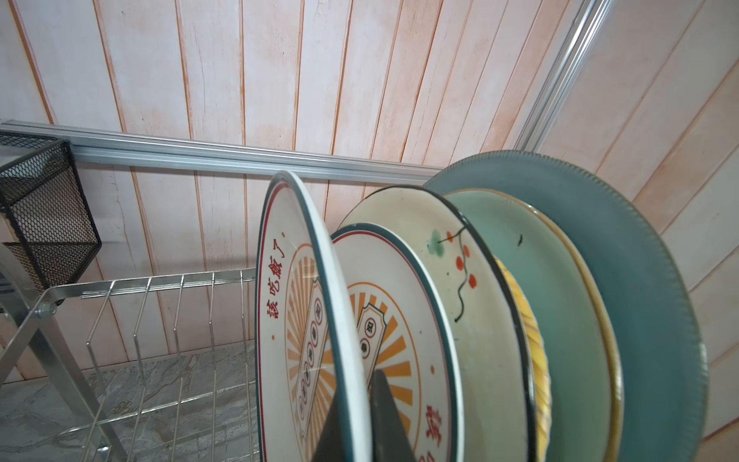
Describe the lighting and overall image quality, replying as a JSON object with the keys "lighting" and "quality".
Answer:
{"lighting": "soft and fairly even", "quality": "mostly clear, with some softness"}
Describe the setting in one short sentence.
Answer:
Dishes stand upright by a metal wire rack in front of pale, wood-plank-patterned walls.
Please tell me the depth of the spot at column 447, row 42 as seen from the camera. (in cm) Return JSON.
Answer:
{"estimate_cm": 42.7}
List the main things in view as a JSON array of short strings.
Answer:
["upright plates", "metal wire rack", "black mesh basket", "wood-plank-patterned wall", "metal rail", "dark gripper fingers"]
